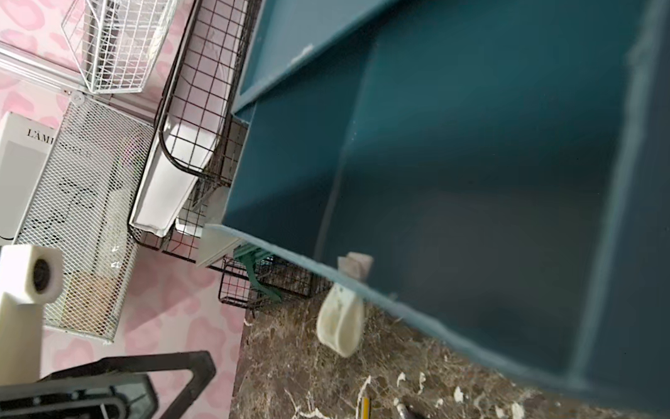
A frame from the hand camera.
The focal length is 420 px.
Say which is more distant from the camera: the point at (246, 322) or the point at (344, 392). the point at (246, 322)
Find the distance between the point at (657, 307) and the point at (108, 263). [mm] 647 millimetres
Please report the distance between the lens and the point at (205, 219). [mm] 485 millimetres
Does the gap between the lens and the point at (15, 370) exceed 300 millimetres? no
How far away from the viewer does the point at (657, 307) sit (mm)? 67 millimetres
Give me the range from the camera to the point at (107, 306). [mm] 570 millimetres
Find the depth of the point at (108, 263). [mm] 583 millimetres
